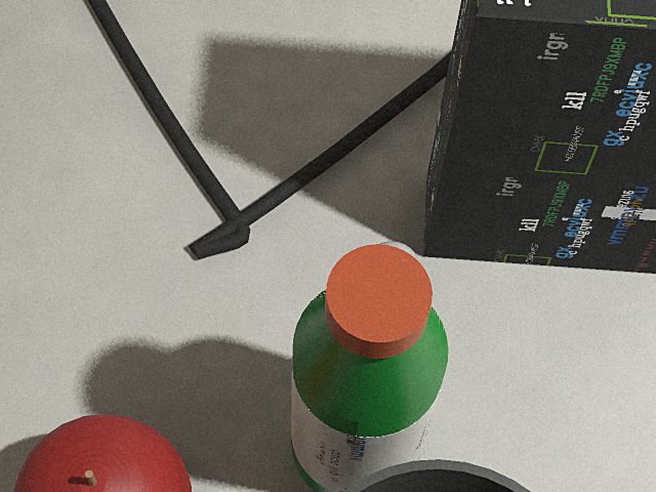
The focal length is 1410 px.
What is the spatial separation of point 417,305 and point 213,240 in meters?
0.176

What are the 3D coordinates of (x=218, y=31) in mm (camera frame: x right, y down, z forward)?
(-47, -92, 604)

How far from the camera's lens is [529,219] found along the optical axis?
525 mm

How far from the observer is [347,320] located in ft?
1.289

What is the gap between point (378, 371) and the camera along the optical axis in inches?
16.16

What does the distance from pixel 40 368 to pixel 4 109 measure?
4.58 inches

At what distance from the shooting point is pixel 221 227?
558mm

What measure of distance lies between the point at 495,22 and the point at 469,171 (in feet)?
0.305

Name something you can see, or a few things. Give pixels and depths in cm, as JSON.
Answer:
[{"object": "bottle", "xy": [365, 369], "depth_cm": 41.0}]

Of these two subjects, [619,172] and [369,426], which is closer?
[369,426]

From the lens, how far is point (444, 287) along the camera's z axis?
557mm

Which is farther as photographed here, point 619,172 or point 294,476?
point 294,476

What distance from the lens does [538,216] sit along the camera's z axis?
1.714 feet

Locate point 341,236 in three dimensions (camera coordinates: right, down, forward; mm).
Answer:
(6, -4, 565)

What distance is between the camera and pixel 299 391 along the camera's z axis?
0.442 metres

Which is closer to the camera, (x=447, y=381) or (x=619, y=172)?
(x=619, y=172)

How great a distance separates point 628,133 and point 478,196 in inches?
2.67

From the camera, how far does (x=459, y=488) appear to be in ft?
1.433
